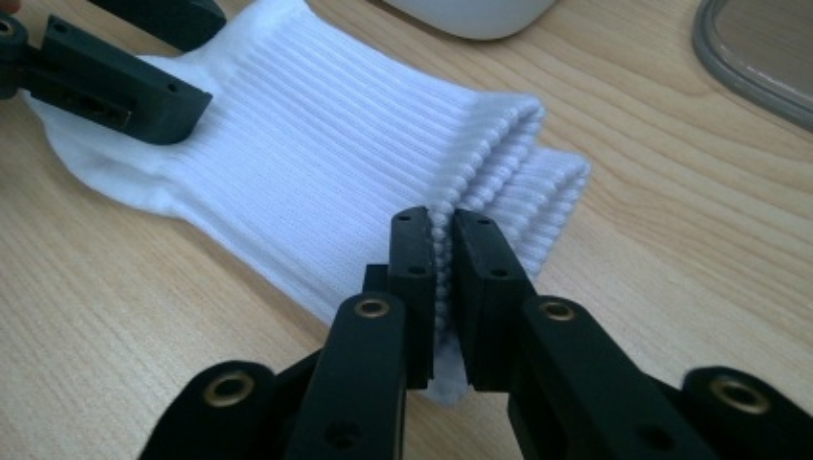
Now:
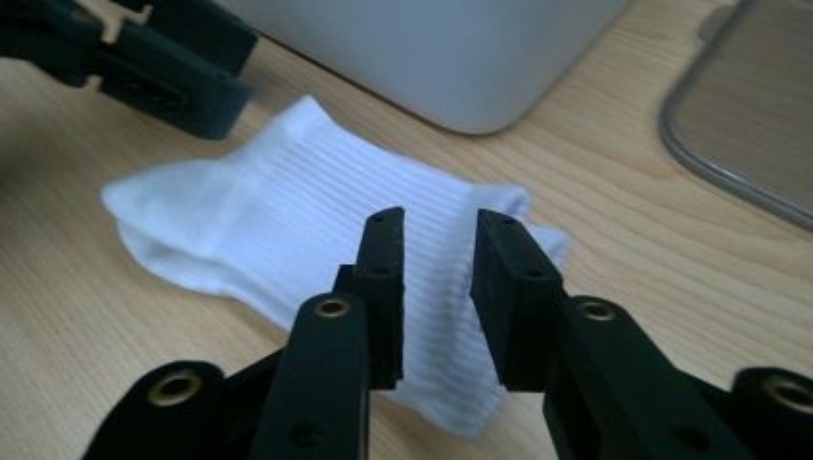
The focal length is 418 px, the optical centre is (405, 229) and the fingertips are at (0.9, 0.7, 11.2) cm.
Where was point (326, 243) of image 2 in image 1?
[295, 162]
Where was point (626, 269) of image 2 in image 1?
[653, 195]
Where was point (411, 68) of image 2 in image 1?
out of view
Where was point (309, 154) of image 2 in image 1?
[281, 52]
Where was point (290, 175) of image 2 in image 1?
[257, 78]
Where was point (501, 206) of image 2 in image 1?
[507, 121]
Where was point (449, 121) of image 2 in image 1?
[449, 26]
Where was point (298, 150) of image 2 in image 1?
[267, 47]
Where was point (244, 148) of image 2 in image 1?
[206, 44]
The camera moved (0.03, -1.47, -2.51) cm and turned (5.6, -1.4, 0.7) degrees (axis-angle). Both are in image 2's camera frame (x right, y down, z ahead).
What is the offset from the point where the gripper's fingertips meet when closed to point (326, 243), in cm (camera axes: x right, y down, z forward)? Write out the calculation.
Same point in image 1: (295, 162)
Lens distortion: small
Without the rotation = (295, 162) rotated by (-5.6, 1.4, -0.7) degrees = (306, 205)
Disparity in y = 205 - 243 = -38 px
Pixels from centre = 205 - 229 = -24 px
Depth = (focal length * move down - pixels from centre * move ahead) / disparity = (418 * (-1.47) - (-24) * (-2.51)) / (-38) = (-614.46 - 60.24) / (-38) = -674.7 / (-38) = 17.8 cm
Right of the camera = (x - centre x) * depth / focal length = (326 - 405) * 17.8 / 418 = -3.4 cm
Down from the camera = (y - centre y) * depth / focal length = (243 - 229) * 17.8 / 418 = 0.6 cm
From the fingertips = (right, down, depth) - fingertips = (-3.4, 0.6, 17.8) - (0.9, 0.7, 11.2) = (-4.3, -0.1, 6.6) cm
Is that point where the fingertips would close? no
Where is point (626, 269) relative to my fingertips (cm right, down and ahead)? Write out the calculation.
Same point in image 1: (653, 195)
Lens distortion: small
Without the rotation = (653, 195) rotated by (-5.6, 1.4, -0.7) degrees = (666, 233)
Disparity in x = 666 - 626 = 40 px
Pixels from centre = 666 - 405 = 261 px
Depth = (focal length * move right - pixels from centre * move ahead) / disparity = (418 * 0.03 - 261 * (-2.51)) / 40 = (12.54 - (-655.11)) / 40 = 667.65 / 40 = 16.7 cm
Right of the camera = (x - centre x) * depth / focal length = (626 - 405) * 16.7 / 418 = 8.8 cm
Down from the camera = (y - centre y) * depth / focal length = (269 - 229) * 16.7 / 418 = 1.6 cm
From the fingertips = (right, down, depth) - fingertips = (8.8, 1.6, 16.7) - (0.9, 0.7, 11.2) = (7.9, 0.9, 5.5) cm
Is that point where the fingertips would close? no
